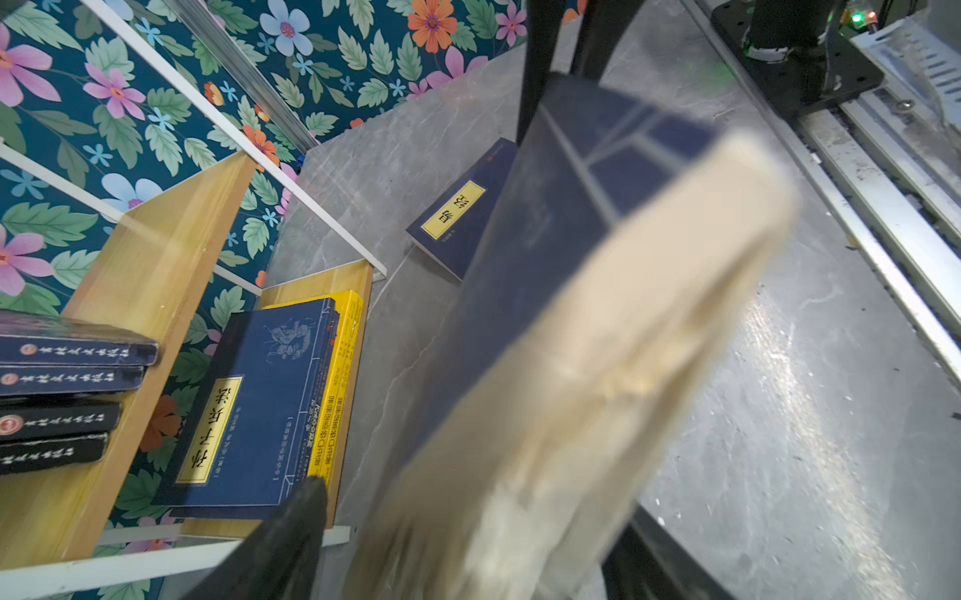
Should the gripper move to the right or to the left in order to line up with the yellow label @ column 195, row 471? left
Along the image's horizontal axis, which side of the navy book @ column 235, row 459 do the jaws fall on? right
After the gripper moves 8.7 centimeters in its pointing direction, are the fingertips beyond the point level with the navy book @ column 235, row 459? no
